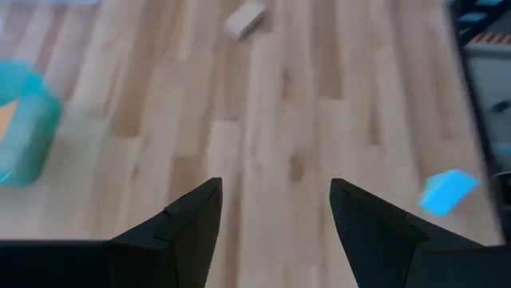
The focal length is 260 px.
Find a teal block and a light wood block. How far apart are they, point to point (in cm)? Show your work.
Teal block: pixel (449, 192), depth: about 29.5 cm
Light wood block: pixel (244, 19), depth: about 36.7 cm
Difference in the image plane: about 33.5 cm
Depth difference = 36.7 - 29.5 = 7.2 cm
Straight-line distance = sqrt(difference in the image plane^2 + depth difference^2) = sqrt(33.5^2 + 7.2^2) = 34.3 cm
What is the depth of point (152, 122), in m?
0.324
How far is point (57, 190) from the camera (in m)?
0.290
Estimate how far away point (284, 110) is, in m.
0.341
